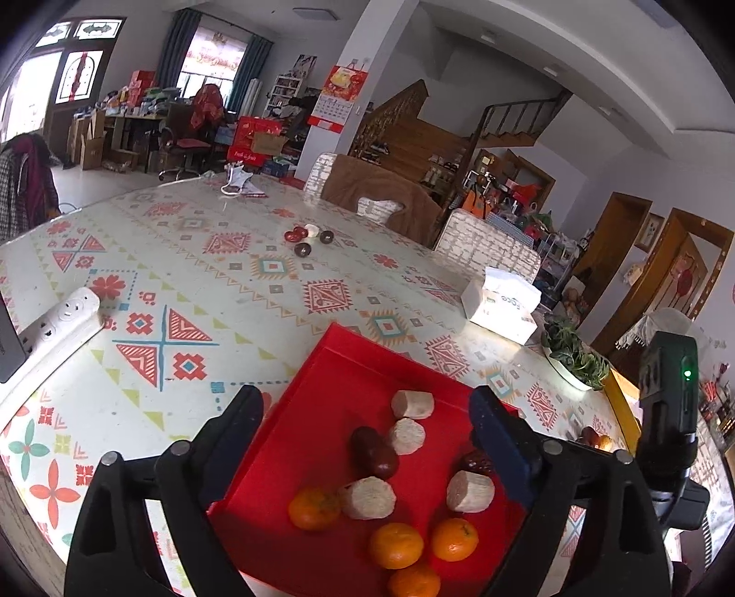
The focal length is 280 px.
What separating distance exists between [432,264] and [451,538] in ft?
1.902

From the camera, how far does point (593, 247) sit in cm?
290.1

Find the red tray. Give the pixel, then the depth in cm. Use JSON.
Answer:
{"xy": [321, 386], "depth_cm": 25.1}

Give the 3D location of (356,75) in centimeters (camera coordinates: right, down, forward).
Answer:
(-9.3, -206.1, 184.9)

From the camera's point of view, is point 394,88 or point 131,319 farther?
point 394,88

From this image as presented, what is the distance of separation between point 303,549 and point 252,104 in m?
7.366

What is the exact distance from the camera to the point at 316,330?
0.317 meters

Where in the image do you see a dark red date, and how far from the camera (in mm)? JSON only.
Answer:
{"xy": [372, 453], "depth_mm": 188}

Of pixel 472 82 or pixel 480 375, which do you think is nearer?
pixel 480 375

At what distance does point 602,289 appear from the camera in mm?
2498

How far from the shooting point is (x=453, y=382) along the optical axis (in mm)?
277

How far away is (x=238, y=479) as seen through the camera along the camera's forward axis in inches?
5.90

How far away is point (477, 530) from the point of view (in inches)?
6.84

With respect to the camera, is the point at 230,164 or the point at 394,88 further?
the point at 394,88

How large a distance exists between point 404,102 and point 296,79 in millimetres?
3151

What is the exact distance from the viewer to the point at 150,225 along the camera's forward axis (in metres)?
0.347

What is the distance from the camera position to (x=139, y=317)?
220 mm

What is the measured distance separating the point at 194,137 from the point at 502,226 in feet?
11.895

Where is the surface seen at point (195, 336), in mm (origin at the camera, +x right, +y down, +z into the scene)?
(-167, 26, 238)

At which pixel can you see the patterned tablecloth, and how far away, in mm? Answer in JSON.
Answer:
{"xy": [192, 276], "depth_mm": 302}
